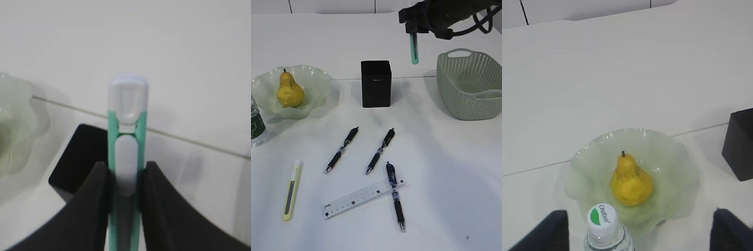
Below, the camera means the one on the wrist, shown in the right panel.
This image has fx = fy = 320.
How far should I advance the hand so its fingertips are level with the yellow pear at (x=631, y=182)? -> Around 35.7 centimetres forward.
